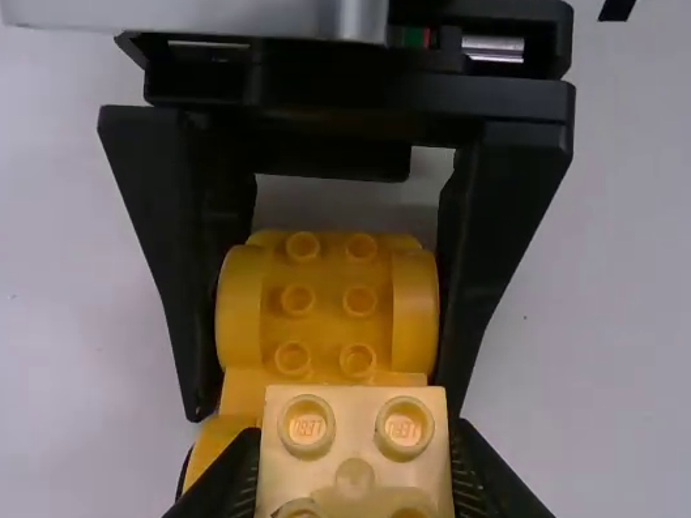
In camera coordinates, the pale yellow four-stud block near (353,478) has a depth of 8 cm.
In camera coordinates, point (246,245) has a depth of 14 cm.
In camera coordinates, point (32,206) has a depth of 18 cm.
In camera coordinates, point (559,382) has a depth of 15 cm.
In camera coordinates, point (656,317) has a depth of 16 cm.
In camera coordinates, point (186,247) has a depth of 12 cm.
